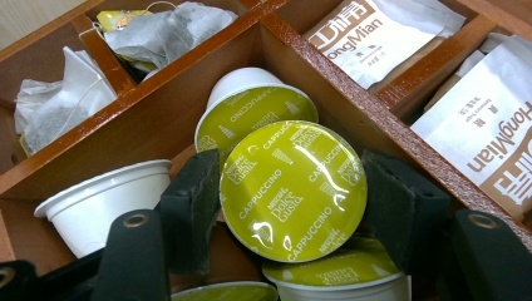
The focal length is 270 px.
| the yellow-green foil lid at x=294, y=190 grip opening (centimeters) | 4.5 |
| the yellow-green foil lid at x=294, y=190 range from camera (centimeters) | 8.9 |
